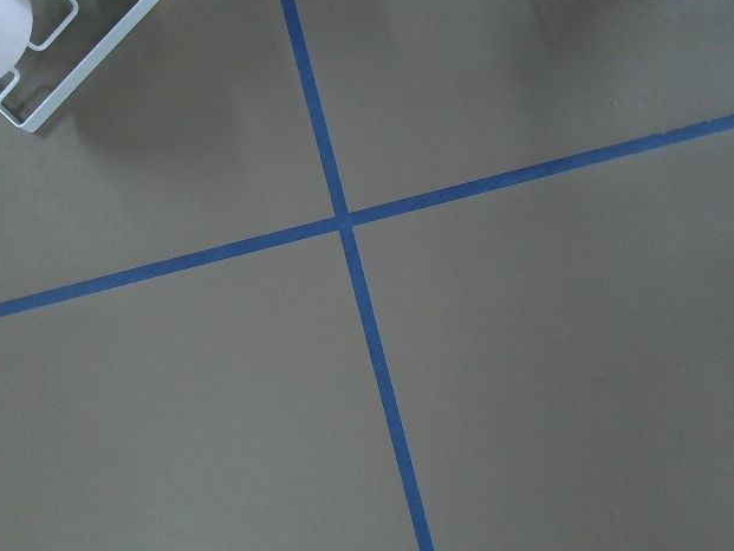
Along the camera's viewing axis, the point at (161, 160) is 394 mm out.
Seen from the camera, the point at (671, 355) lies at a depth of 383 mm.
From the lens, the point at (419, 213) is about 390 mm away.
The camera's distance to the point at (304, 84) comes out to 393 mm.
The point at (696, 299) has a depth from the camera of 383 mm.
